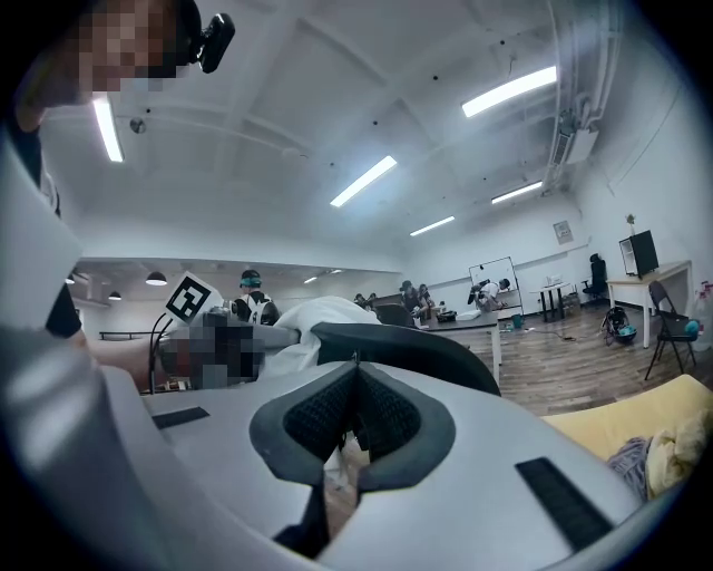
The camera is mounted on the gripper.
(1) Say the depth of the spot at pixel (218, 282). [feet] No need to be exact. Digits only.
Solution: 19
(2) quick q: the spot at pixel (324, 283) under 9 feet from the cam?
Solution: No.
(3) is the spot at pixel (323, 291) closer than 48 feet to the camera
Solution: Yes.
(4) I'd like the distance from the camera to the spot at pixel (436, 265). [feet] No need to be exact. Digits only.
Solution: 18
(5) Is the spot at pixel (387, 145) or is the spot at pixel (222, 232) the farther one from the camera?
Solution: spot at pixel (222, 232)
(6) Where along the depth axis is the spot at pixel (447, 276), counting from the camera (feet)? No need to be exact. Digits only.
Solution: 17
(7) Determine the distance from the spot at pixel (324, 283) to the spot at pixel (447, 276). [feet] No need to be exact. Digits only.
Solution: 15
